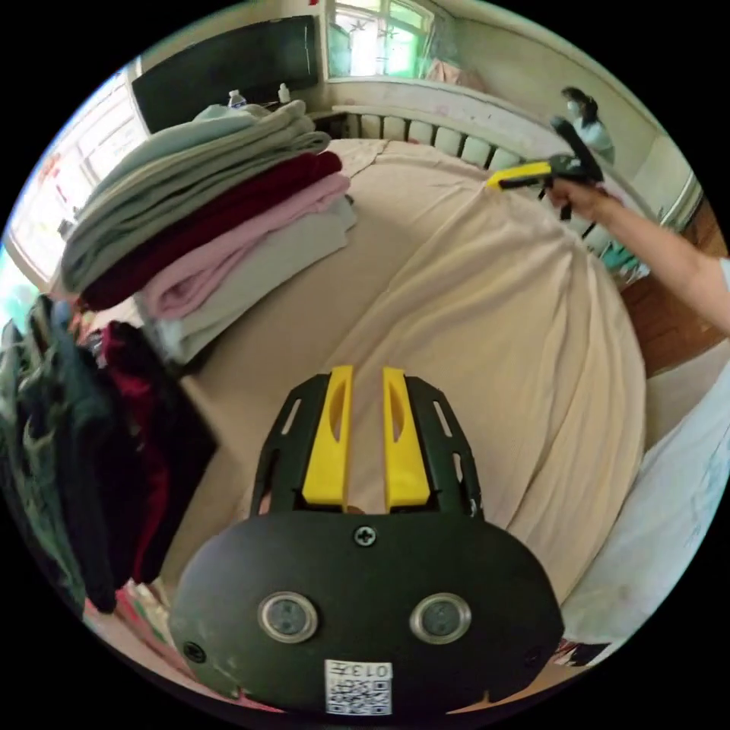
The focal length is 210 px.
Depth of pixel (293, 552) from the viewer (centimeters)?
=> 4.0 cm.
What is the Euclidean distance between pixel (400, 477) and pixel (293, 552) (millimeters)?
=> 42 mm.
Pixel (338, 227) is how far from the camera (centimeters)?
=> 25.2 cm.
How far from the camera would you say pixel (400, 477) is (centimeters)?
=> 6.8 cm.
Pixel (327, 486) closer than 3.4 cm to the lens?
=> No.
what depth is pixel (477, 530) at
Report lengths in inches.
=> 1.8 in.
